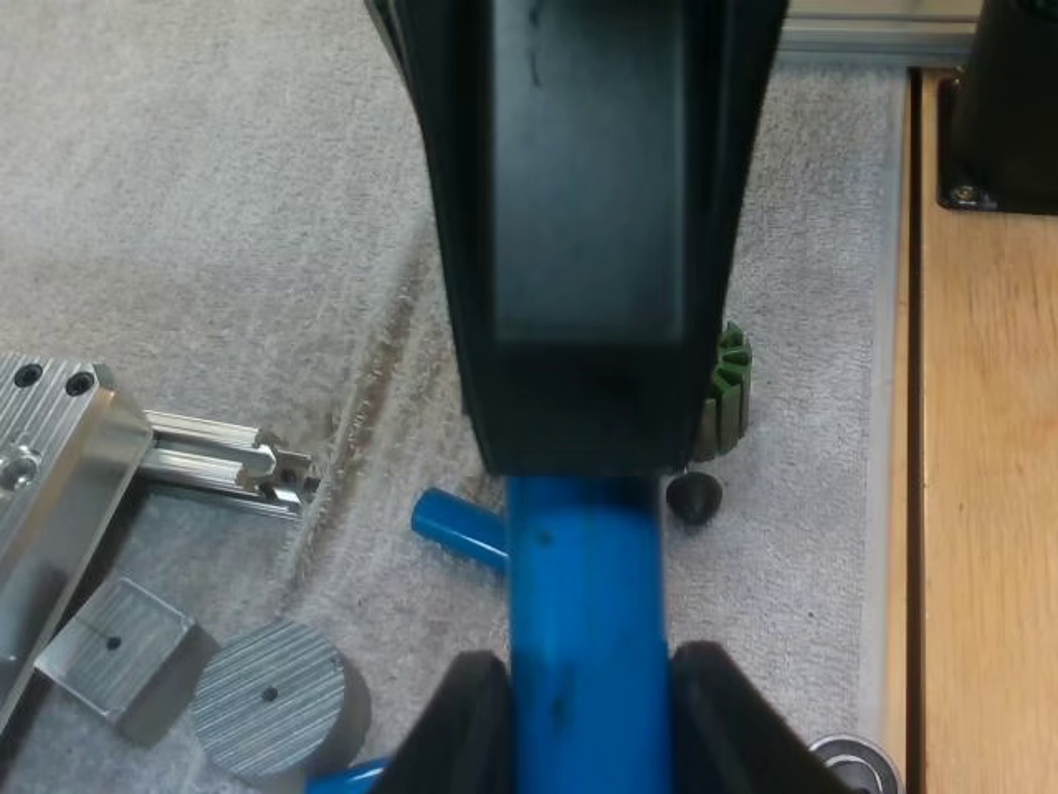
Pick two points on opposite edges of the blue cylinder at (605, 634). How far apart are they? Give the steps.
Actual size ≈ 1.4 cm
Opposite edges: (511, 638), (663, 633)
Size in the image = √((663 − 511)² + (638 − 633)²) = 152 px
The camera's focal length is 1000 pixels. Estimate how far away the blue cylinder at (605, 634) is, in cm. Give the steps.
Distance from the camera = focal length × actual size ÷ size in the image = 1000 × 1.4 ÷ 152 = 9.2 cm
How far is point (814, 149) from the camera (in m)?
0.452
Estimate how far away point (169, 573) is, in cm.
37.9
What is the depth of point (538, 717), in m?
0.091
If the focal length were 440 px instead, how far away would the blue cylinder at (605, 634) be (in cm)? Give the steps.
Distance from the camera = focal length × actual size ÷ size in the image = 440 × 1.4 ÷ 152 = 4.1 cm
